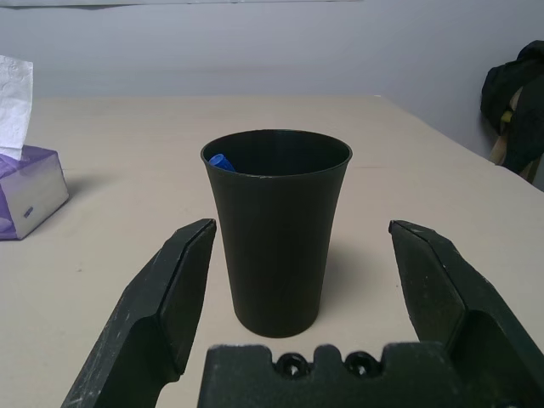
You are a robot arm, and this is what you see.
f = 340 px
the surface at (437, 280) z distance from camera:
3.6 inches.
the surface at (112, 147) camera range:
22.8 inches.
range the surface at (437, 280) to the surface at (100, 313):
8.9 inches.
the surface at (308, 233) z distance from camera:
7.1 inches.
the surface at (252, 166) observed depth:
8.9 inches.
